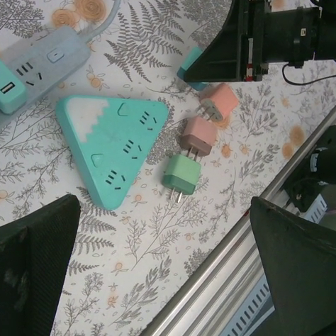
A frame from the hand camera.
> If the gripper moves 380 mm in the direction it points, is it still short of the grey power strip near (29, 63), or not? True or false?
False.
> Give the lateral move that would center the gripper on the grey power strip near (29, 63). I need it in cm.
Left 14.3 cm.
